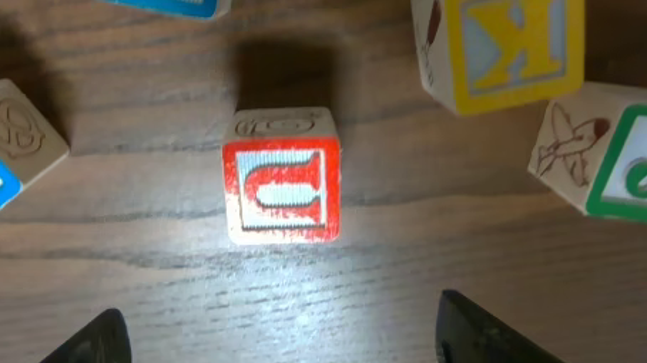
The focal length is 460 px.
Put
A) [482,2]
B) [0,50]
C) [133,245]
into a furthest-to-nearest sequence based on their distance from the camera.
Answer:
[133,245] > [0,50] > [482,2]

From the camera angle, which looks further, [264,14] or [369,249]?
[369,249]

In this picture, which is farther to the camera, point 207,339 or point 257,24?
point 207,339

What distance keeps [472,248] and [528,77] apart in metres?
0.072

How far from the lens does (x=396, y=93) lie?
5.63 inches

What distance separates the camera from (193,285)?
16.6 cm

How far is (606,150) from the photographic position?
0.401 feet

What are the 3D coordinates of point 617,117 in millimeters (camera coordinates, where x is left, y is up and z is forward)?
(-71, 16, 120)

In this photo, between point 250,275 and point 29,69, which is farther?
point 250,275

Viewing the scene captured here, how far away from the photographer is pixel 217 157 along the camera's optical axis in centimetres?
14.7

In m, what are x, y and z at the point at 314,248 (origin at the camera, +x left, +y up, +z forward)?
(0.004, -0.023, 0.163)

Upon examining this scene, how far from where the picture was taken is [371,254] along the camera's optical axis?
165 mm

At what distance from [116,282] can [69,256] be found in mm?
19

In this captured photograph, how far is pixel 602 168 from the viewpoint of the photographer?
0.124 metres

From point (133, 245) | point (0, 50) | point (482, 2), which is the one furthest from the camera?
point (133, 245)

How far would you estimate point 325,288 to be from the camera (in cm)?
17.0

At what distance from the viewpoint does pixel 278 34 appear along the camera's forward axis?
134 millimetres

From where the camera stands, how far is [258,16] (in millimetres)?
131

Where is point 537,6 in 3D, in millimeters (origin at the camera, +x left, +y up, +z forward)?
(-47, 39, 107)

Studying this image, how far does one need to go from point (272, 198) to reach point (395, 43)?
59mm

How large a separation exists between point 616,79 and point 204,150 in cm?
12.6

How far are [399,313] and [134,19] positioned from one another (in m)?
0.136

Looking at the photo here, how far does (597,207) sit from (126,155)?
0.136m
